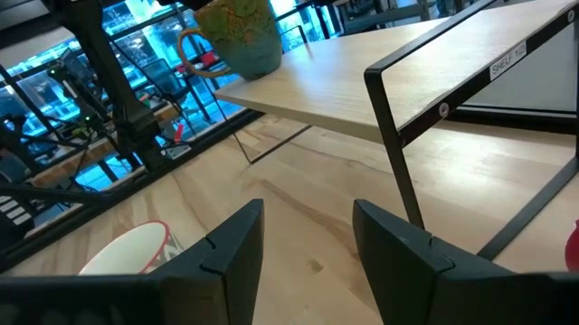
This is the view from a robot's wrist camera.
whats closer to the camera the surface at (296, 60) or the surface at (481, 70)
surface at (481, 70)
depth from camera for the surface at (233, 246)
(in cm) Just the number.
6.6
I want to know how far the surface at (334, 246) is from the camera. (in cm) Just the number.
30.4
quick q: the surface at (470, 109) under 74 centimeters from the cam?
yep
Is the surface at (245, 270) in front of the surface at (105, 193), as seen from the camera?
yep
